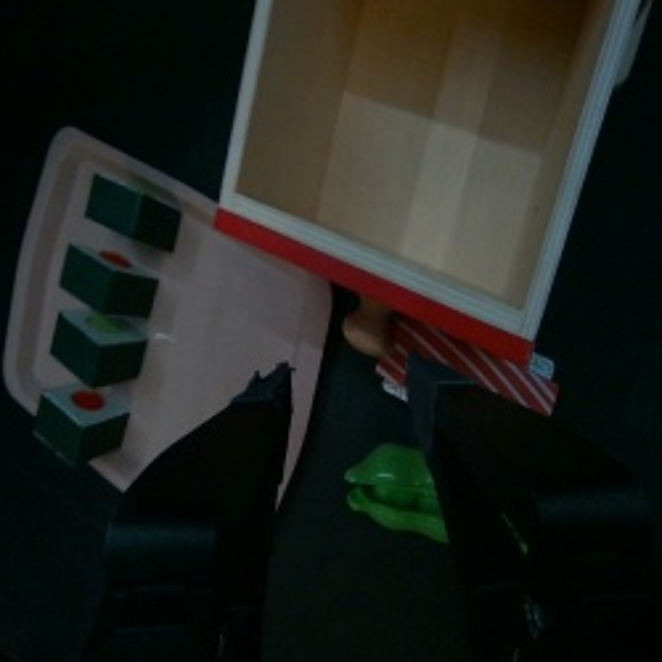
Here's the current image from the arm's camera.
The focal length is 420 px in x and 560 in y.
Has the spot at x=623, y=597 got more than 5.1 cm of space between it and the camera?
yes

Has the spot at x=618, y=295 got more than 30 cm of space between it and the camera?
no

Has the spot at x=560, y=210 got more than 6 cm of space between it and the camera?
yes

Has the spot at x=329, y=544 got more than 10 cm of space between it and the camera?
yes

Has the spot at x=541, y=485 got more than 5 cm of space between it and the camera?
yes

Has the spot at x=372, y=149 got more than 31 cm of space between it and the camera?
no

